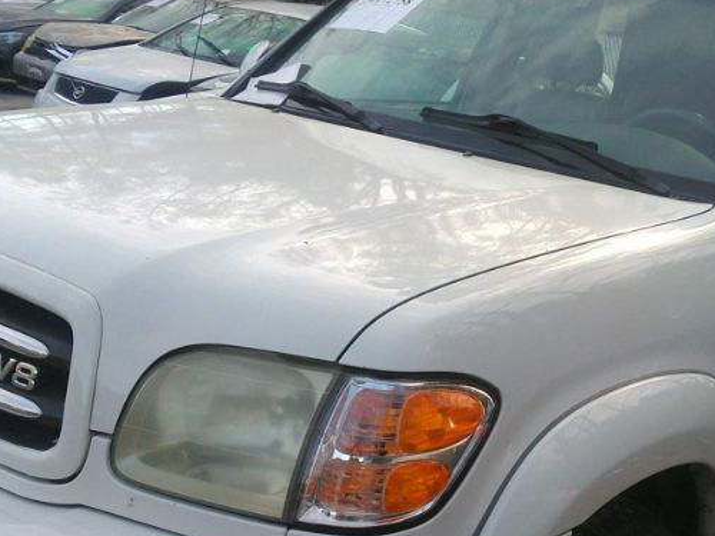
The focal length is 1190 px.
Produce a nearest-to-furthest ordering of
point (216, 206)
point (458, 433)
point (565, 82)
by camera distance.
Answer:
1. point (458, 433)
2. point (216, 206)
3. point (565, 82)

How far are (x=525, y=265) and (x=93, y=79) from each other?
789 cm

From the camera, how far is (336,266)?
78.0 inches

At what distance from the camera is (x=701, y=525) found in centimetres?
251

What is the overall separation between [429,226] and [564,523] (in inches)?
24.1

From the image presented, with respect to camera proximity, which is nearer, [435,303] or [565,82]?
[435,303]

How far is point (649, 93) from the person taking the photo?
9.71 ft

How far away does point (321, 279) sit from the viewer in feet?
6.35

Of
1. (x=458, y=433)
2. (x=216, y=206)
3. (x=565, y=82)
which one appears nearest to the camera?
(x=458, y=433)

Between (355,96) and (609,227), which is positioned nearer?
(609,227)

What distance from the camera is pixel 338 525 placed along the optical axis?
1792 mm

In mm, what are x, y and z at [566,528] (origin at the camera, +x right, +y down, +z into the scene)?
(356, 443, 1977)

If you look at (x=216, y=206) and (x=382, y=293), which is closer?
(x=382, y=293)

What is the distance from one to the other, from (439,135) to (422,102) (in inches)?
8.0

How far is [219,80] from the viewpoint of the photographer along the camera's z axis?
868cm

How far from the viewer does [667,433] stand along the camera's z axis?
7.20 ft

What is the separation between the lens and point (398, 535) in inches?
70.9

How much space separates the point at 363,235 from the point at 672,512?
943 mm

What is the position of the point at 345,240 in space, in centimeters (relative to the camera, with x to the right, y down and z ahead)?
(-2, -5, 211)

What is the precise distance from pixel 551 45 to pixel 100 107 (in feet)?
3.99

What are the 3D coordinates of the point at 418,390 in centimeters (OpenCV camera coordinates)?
(9, 19, 183)

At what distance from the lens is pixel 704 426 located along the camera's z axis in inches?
91.1

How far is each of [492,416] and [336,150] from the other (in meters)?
1.12
